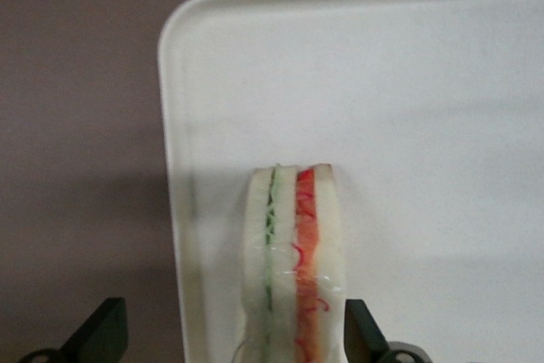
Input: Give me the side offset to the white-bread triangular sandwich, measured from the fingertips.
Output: right 2.4 cm
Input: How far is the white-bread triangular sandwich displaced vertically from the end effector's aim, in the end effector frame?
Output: up 1.4 cm
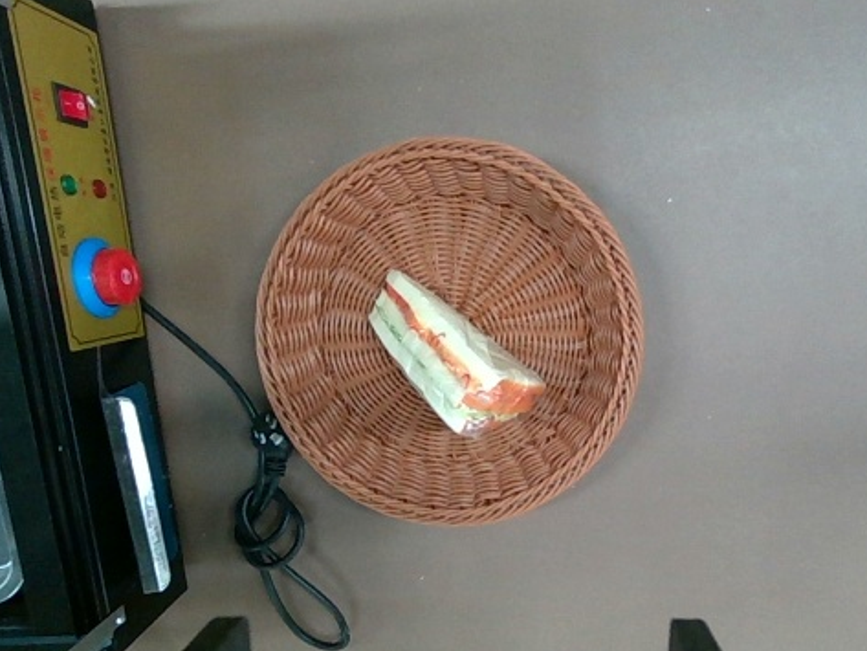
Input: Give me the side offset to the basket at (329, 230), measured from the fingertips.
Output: left 13.0 cm
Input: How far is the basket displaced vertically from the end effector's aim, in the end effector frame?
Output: up 11.8 cm
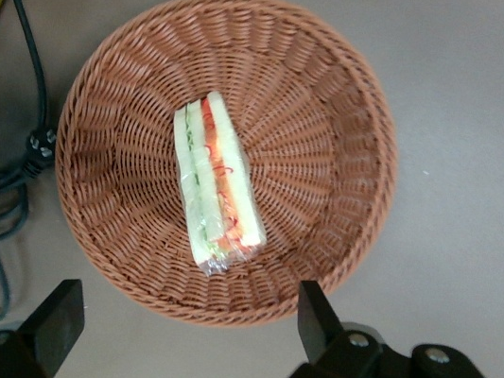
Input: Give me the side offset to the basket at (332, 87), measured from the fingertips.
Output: right 11.2 cm
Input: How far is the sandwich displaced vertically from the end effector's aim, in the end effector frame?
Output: up 1.9 cm
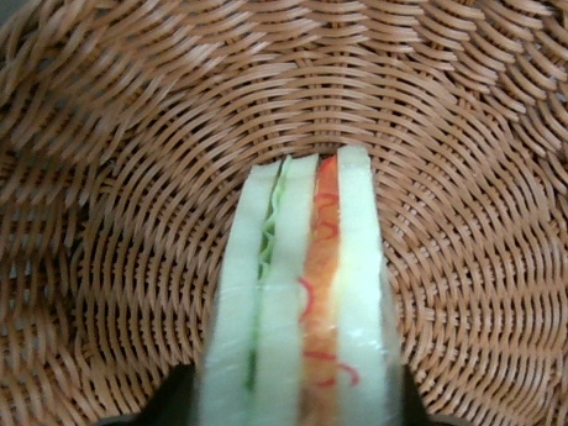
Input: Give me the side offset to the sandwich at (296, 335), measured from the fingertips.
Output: right 0.2 cm
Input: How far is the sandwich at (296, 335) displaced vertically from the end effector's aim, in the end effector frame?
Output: up 2.6 cm
